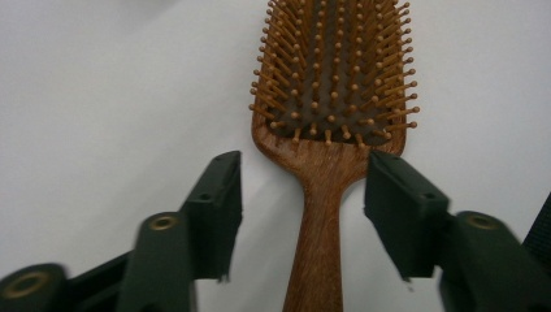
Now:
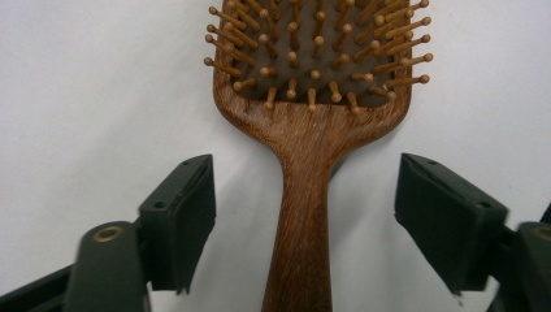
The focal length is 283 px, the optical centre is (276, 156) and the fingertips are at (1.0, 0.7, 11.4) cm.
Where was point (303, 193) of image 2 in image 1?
[320, 210]
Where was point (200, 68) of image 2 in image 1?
[240, 113]
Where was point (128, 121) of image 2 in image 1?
[180, 151]
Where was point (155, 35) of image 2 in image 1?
[206, 88]
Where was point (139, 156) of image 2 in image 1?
[187, 179]
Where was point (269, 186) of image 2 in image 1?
[291, 206]
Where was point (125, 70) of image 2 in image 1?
[181, 113]
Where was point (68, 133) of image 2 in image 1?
[132, 158]
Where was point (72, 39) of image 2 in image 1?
[143, 89]
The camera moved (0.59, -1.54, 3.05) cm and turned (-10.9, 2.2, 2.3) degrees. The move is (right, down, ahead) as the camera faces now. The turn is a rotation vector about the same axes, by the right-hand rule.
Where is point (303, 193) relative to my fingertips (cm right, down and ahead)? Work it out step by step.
Same point in image 1: (320, 210)
Lens distortion: small
Corrected for the turn = (320, 210) rotated by (10.9, -2.2, -2.3) degrees = (309, 154)
Disparity in y = 154 - 193 = -39 px
Pixels from centre = 154 - 156 = -2 px
Depth = (focal length * move down - pixels from centre * move ahead) / disparity = (283 * (-1.54) - (-2) * 3.05) / (-39) = (-435.82 - (-6.1)) / (-39) = -429.72 / (-39) = 11.0 cm
Right of the camera = (x - centre x) * depth / focal length = (303 - 276) * 11.0 / 283 = 1.0 cm
Down from the camera = (y - centre y) * depth / focal length = (193 - 156) * 11.0 / 283 = 1.4 cm
From the fingertips = (right, down, depth) - fingertips = (1.0, 1.4, 11.0) - (1.0, 0.7, 11.4) = (0.0, 0.7, -0.4) cm
Between the fingers? yes
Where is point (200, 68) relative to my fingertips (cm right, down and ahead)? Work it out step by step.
Same point in image 1: (240, 113)
Lens distortion: small
Corrected for the turn = (240, 113) rotated by (10.9, -2.2, -2.3) degrees = (224, 57)
Disparity in x = 224 - 200 = 24 px
Pixels from centre = 224 - 276 = -52 px
Depth = (focal length * move right - pixels from centre * move ahead) / disparity = (283 * 0.59 - (-52) * 3.05) / 24 = (166.97 - (-158.6)) / 24 = 325.57 / 24 = 13.6 cm
Right of the camera = (x - centre x) * depth / focal length = (200 - 276) * 13.6 / 283 = -3.7 cm
Down from the camera = (y - centre y) * depth / focal length = (68 - 156) * 13.6 / 283 = -4.2 cm
From the fingertips = (right, down, depth) - fingertips = (-3.7, -4.2, 13.6) - (1.0, 0.7, 11.4) = (-4.7, -4.9, 2.2) cm
Between the fingers? no
